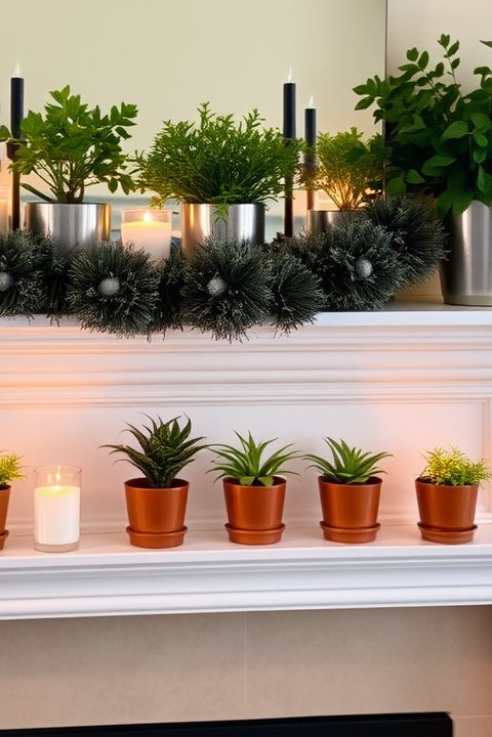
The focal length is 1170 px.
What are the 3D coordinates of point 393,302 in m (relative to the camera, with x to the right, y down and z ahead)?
(0.23, -0.11, 1.88)

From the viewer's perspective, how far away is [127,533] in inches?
68.9

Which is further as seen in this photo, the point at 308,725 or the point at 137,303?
the point at 308,725

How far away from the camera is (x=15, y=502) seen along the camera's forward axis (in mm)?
1754

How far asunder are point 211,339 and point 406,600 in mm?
477

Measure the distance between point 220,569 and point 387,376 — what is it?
39cm

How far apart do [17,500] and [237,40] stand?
788 millimetres

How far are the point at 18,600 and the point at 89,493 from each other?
199 mm

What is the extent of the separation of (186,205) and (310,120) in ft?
0.97

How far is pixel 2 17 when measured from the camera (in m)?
1.72

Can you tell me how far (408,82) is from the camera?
1811mm

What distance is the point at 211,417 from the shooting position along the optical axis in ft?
5.89

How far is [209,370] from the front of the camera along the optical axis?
176cm

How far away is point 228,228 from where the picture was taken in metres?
1.65

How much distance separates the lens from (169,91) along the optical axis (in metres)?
1.78

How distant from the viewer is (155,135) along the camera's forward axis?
178 cm

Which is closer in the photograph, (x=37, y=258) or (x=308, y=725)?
(x=37, y=258)

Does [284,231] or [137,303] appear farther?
[284,231]

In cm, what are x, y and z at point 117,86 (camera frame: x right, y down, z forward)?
(-20, -43, 176)

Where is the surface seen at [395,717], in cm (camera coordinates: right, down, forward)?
(23, 54, 192)

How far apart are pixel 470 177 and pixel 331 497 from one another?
52 centimetres
